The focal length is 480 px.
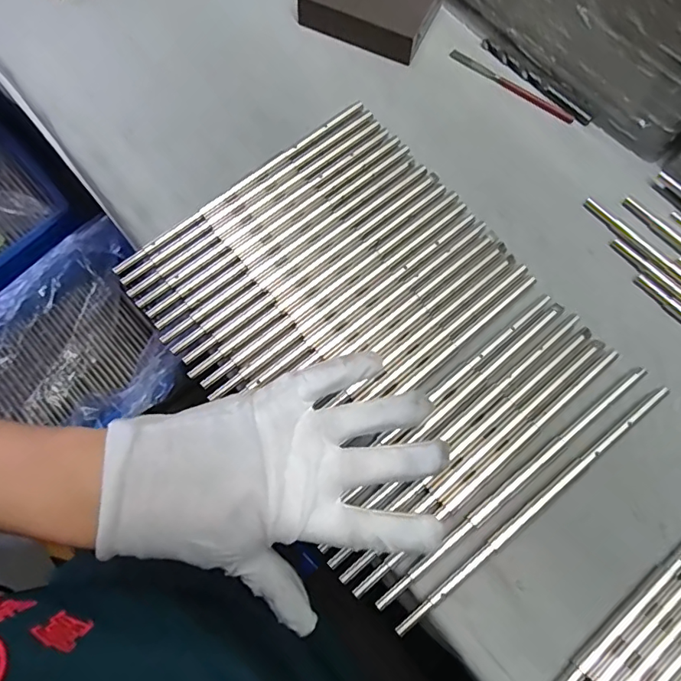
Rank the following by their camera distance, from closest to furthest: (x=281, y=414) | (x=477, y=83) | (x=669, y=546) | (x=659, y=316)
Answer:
(x=281, y=414)
(x=669, y=546)
(x=659, y=316)
(x=477, y=83)

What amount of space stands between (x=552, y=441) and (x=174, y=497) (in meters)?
0.21

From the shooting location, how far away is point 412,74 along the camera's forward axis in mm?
371

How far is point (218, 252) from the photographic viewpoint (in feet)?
1.05

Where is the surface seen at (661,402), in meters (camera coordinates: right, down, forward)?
(0.200, 0.038, 0.297)

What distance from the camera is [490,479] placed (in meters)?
0.28

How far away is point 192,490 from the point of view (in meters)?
0.21

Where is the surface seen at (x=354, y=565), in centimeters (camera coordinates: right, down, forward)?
(0.8, 12.5, 26.6)

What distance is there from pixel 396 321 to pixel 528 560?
15.8 centimetres

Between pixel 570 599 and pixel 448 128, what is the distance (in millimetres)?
317

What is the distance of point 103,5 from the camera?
0.39 metres

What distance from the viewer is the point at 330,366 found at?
0.838ft

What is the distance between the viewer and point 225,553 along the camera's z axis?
225mm

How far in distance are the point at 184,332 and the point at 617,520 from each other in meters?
0.28

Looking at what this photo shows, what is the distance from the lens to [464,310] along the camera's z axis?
0.31 metres

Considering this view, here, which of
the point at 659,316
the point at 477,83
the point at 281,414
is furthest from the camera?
the point at 477,83

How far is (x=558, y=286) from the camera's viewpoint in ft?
1.04

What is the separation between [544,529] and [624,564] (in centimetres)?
4.7

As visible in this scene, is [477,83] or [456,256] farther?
[477,83]

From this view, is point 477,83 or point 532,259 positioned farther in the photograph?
point 477,83

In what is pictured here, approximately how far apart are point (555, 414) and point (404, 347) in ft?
0.33

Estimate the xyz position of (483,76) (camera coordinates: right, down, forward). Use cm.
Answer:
(11.0, -20.4, 36.9)

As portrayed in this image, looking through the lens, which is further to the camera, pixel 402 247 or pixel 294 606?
pixel 402 247
